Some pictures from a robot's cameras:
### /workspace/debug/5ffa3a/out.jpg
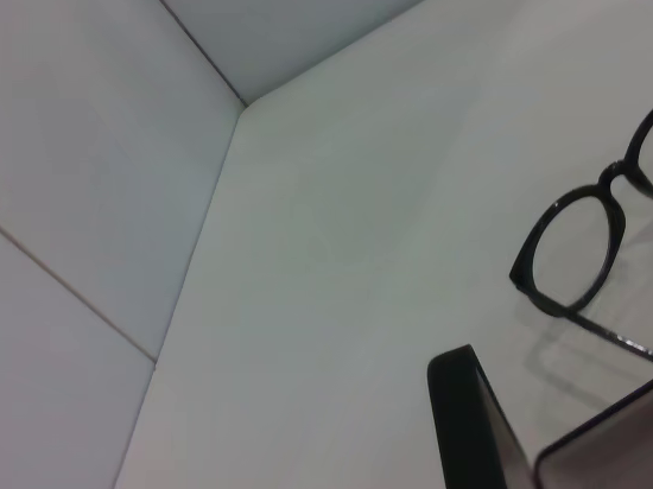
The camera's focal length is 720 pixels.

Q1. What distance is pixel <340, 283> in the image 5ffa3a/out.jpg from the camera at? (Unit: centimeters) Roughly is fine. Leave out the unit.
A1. 48

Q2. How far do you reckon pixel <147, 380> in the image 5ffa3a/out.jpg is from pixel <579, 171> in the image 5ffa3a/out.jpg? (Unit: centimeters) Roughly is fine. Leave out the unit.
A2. 33

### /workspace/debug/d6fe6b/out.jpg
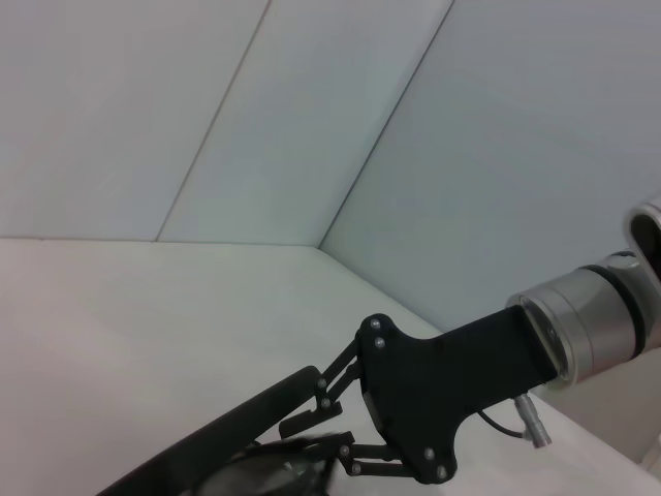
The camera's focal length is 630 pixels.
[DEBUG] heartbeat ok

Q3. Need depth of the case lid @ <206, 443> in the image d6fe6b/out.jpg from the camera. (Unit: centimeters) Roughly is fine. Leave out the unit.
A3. 25

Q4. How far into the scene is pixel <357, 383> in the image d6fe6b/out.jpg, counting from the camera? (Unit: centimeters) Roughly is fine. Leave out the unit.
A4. 60

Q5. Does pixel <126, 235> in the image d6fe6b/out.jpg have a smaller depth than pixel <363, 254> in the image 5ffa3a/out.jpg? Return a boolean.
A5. false

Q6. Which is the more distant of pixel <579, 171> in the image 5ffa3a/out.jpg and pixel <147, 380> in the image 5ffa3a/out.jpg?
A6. pixel <147, 380> in the image 5ffa3a/out.jpg

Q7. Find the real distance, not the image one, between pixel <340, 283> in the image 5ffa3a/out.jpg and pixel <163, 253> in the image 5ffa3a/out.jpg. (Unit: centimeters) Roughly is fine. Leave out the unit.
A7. 19

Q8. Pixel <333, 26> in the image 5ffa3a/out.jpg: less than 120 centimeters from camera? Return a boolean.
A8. true

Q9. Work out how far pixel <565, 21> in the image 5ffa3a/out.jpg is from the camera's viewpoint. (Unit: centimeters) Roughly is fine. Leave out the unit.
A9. 55

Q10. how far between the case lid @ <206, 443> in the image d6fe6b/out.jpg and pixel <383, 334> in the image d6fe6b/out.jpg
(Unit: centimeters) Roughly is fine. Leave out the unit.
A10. 12

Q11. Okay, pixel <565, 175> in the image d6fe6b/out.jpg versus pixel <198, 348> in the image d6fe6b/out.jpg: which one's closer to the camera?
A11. pixel <198, 348> in the image d6fe6b/out.jpg

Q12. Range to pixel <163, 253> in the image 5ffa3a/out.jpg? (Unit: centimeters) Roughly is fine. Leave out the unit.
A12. 60

